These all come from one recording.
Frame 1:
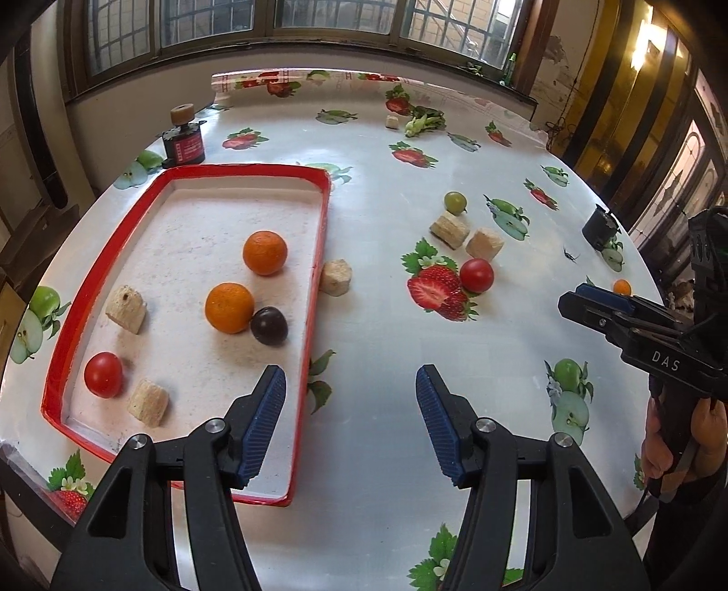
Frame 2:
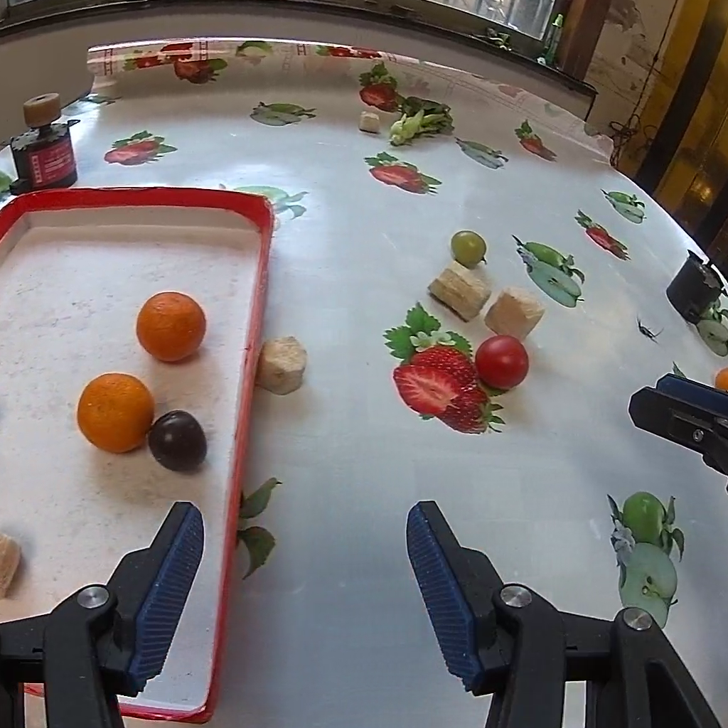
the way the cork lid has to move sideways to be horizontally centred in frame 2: right.
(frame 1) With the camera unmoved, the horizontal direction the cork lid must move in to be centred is right.
